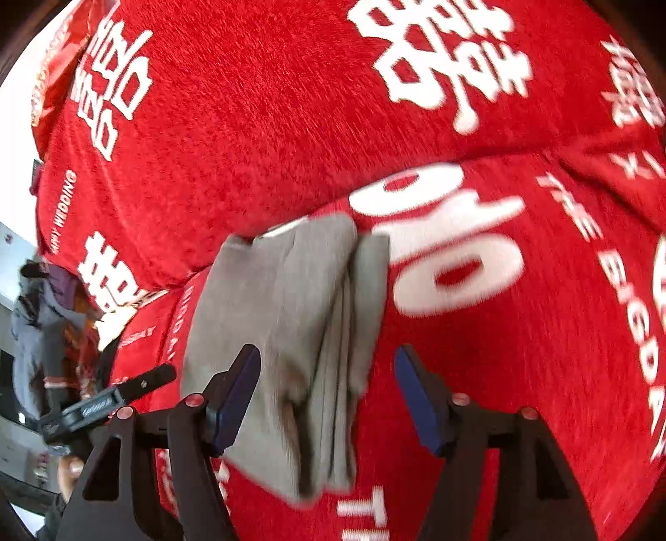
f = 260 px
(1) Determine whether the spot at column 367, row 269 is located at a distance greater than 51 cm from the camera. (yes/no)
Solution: no
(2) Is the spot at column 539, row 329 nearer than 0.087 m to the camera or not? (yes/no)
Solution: no
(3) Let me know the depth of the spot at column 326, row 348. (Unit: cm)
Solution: 19.0 cm
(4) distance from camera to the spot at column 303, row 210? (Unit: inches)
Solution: 12.7 in
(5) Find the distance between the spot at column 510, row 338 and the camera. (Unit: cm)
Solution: 14.3 cm
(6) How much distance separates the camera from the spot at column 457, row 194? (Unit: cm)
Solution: 23.5 cm
